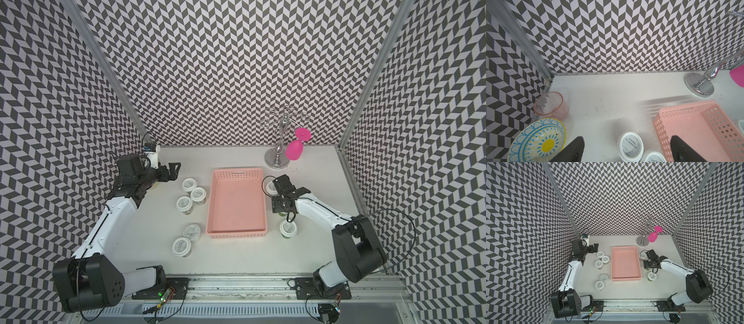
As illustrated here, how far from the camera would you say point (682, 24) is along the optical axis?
381 millimetres

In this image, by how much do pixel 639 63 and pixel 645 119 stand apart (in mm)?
272

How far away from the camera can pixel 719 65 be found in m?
0.41

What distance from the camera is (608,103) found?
15.15 inches

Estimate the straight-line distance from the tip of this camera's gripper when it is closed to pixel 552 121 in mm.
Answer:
274

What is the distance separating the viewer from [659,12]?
13.30 inches

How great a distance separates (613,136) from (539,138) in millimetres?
224

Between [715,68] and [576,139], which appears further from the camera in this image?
[715,68]

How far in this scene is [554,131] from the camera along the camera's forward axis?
286mm

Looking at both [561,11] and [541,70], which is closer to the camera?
[561,11]

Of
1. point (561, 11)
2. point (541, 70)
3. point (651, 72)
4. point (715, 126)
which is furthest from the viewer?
point (651, 72)

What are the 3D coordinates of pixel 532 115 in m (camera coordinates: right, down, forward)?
(-0.353, 0.112, 0.358)

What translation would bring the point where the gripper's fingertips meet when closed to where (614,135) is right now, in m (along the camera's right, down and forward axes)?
(-0.023, 0.113, 0.222)

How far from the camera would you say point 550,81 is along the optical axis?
44.2 centimetres

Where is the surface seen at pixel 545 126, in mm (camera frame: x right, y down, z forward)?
(-229, 117, 273)

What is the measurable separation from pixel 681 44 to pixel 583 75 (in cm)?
51.7

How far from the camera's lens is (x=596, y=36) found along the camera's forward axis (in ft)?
1.20

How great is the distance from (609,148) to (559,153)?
0.879 feet

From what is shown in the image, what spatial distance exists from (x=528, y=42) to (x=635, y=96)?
0.46m

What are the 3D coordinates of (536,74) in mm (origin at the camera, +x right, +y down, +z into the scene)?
(-364, -43, 388)

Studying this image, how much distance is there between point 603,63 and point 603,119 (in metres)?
0.25

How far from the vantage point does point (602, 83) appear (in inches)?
17.57

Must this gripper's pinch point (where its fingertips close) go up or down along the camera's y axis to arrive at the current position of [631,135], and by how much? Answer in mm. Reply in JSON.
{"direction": "down", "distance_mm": 84}

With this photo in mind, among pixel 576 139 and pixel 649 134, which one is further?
pixel 649 134

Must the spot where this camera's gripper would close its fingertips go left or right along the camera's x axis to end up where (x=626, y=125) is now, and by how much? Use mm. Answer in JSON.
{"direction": "right", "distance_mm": 24}

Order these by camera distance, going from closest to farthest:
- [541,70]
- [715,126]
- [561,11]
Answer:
1. [561,11]
2. [715,126]
3. [541,70]

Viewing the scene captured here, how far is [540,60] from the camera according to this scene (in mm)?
381
